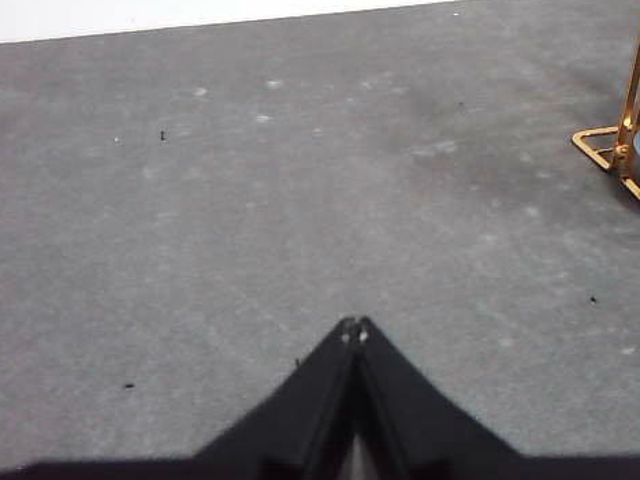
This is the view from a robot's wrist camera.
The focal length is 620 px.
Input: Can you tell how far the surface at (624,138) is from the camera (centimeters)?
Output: 38.0 cm
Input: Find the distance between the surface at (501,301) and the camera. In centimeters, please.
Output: 31.1 cm
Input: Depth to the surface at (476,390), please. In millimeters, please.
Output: 268 mm
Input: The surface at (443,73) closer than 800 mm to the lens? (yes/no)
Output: yes
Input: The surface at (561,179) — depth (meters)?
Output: 0.398 m
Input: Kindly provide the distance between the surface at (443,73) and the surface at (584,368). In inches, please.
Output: 13.9 in
